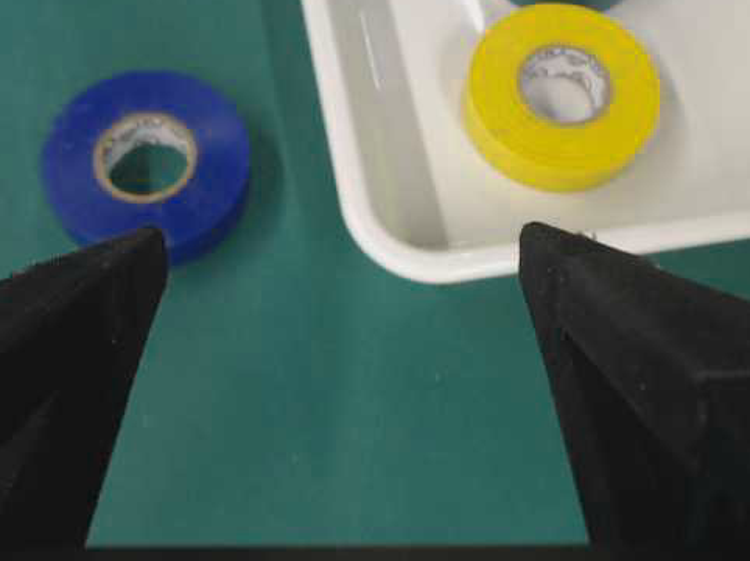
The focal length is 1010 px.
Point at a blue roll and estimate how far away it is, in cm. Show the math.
Location: (134, 109)
Opposite edges: (47, 139), (247, 184)
Size in pixels = sqrt((247 - 47)^2 + (184 - 139)^2) = 205 px
Physical size: about 7.4 cm
Depth = focal length * physical size / size in pixels = 1010 * 7.4 / 205 = 36.5 cm
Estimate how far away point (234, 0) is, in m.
0.42
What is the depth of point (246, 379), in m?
0.35
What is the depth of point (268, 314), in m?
0.36
